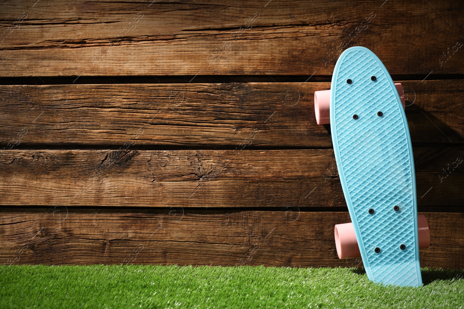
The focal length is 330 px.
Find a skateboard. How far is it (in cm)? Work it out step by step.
Location: (373, 168)
Endpoints: (351, 48), (395, 283)
Size in the image = √((395 − 351)² + (283 − 48)²) = 239 px
Actual size ≈ 55.0 cm
Depth = focal length × actual size / size in the image = 330 × 55.0 / 239 = 75.9 cm
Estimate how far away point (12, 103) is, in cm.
90.1
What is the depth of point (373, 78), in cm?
79.0
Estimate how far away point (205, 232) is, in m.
0.887
